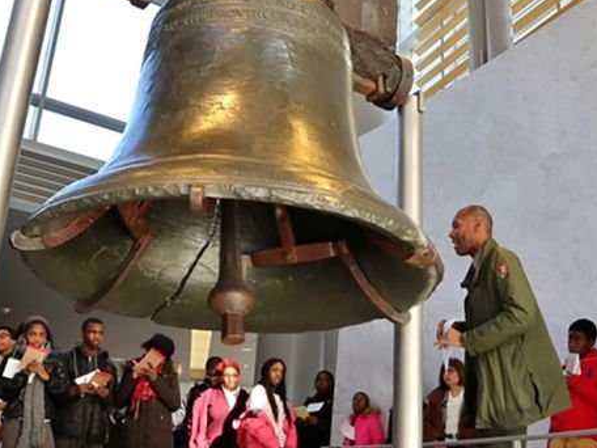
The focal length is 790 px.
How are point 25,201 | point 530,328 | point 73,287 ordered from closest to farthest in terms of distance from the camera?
point 73,287 → point 530,328 → point 25,201

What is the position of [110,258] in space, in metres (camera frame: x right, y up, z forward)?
(-0.43, -0.08, 1.79)

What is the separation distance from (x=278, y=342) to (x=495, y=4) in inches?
168

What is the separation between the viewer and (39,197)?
288 inches

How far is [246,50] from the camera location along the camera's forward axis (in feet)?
5.59

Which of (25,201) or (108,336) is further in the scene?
(108,336)

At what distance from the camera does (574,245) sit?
17.9 feet

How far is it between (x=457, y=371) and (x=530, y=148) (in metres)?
1.74

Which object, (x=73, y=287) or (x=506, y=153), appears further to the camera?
(x=506, y=153)

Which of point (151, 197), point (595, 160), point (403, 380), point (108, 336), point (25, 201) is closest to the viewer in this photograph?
point (151, 197)

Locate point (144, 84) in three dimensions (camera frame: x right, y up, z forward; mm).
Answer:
(-354, 319, 1788)

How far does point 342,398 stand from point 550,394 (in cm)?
441

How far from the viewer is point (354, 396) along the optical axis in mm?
7074

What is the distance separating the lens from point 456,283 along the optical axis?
6297 millimetres

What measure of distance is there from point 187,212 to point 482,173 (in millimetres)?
4815

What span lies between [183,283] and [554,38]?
4888mm

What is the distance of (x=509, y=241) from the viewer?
5.91 m

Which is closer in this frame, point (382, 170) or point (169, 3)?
point (169, 3)

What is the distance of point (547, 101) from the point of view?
19.5 feet

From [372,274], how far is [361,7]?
28.3 inches

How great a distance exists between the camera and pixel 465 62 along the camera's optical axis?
7634mm

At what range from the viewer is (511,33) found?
7.13 metres

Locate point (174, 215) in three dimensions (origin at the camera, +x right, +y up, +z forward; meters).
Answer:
(-0.29, 0.02, 1.84)
